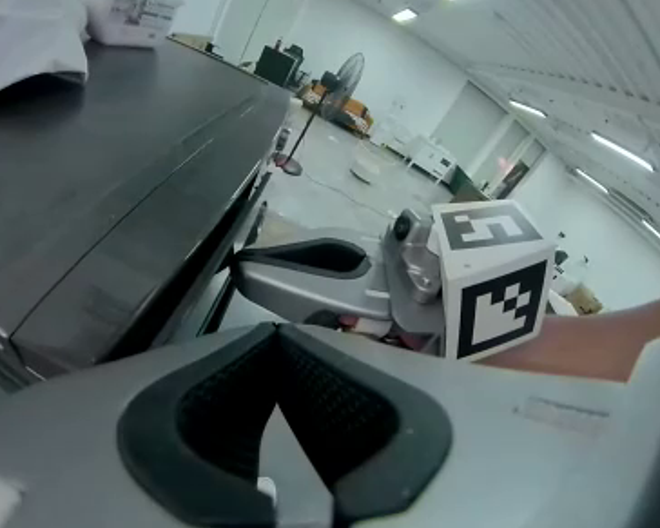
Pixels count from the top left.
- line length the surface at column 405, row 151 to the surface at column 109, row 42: 19.9 ft.
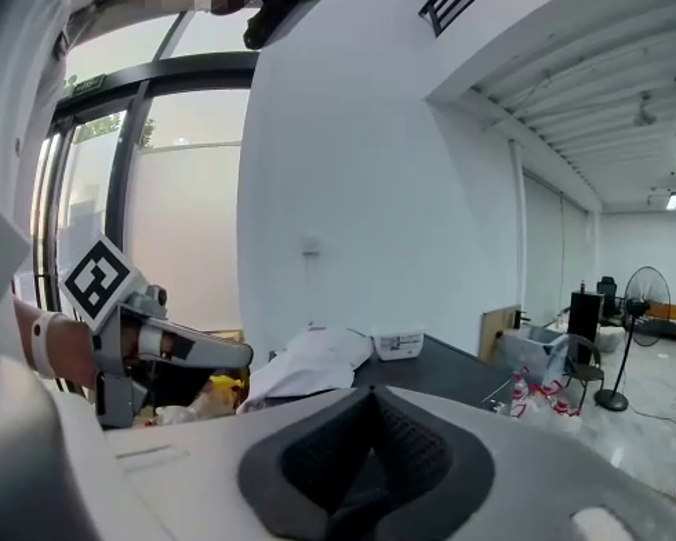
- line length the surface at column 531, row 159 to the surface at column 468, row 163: 4.5 ft.
